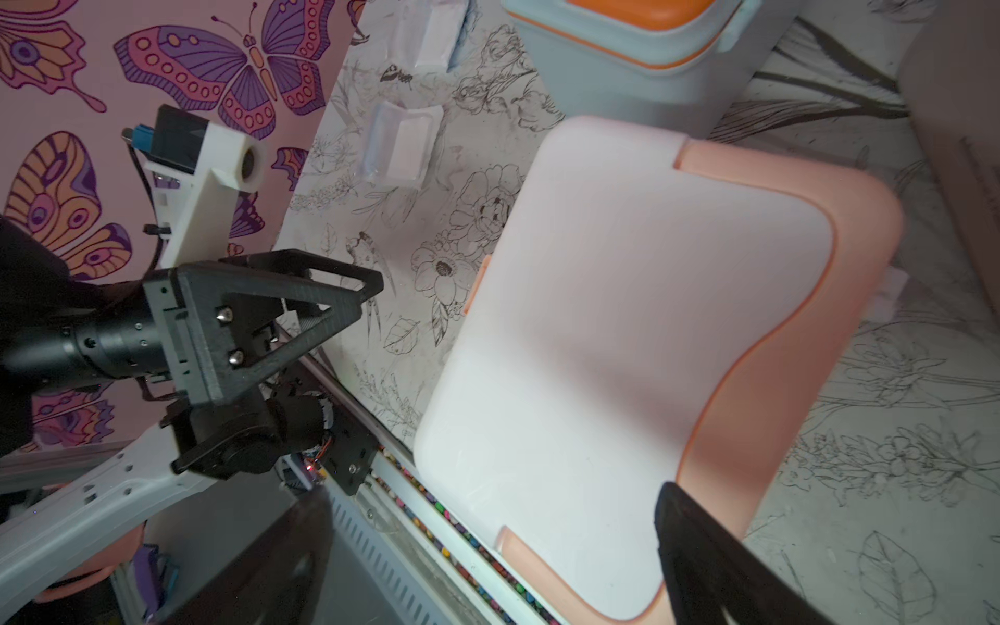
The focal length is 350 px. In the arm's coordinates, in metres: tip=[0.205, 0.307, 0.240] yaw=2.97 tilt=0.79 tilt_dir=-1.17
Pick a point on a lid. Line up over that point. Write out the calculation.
Lid: pixel (651, 265)
Going straight down, the gripper lands at: (574, 452)
Error right in the picture ≈ 0.037 m
Error up in the picture ≈ 0.078 m
Picture right, in the arm's axes = (cos(yaw), sin(yaw)) = (cos(2.97), sin(2.97)) = (-0.985, 0.171)
Picture up, in the arm's axes = (-sin(yaw), cos(yaw)) = (-0.171, -0.985)
Move = error right × picture right + error up × picture up = 0.037 × (-0.985, 0.171) + 0.078 × (-0.171, -0.985) = (-0.050, -0.071) m
New position = tip + move = (0.205, 0.307) + (-0.050, -0.071) = (0.155, 0.236) m
Distance to move = √((-0.050)² + (-0.071)²) = 0.087 m
Lined up before moving (within 0.02 m)? 0.087 ≥ 0.02, so no
